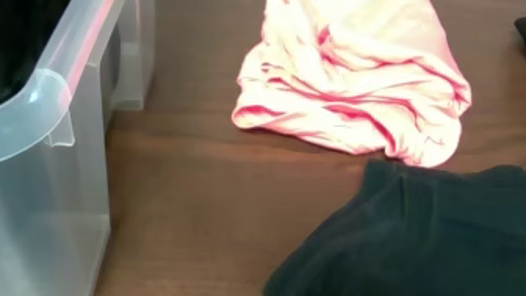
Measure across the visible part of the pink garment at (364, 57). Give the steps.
Actual size: about 14.5 cm
Opposite edges: (261, 34), (466, 80)
Size in pixels = sqrt((466 - 261)^2 + (80 - 34)^2) = 210 px
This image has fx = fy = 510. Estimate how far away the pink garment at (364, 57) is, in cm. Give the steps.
Depth = focal length * actual size / size in pixels = 510 * 14.5 / 210 = 35.2 cm
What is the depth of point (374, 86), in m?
0.317
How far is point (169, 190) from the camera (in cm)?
29.8
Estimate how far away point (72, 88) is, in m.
0.143
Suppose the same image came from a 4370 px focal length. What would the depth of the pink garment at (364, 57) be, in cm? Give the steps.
Depth = focal length * actual size / size in pixels = 4370 * 14.5 / 210 = 301.7 cm
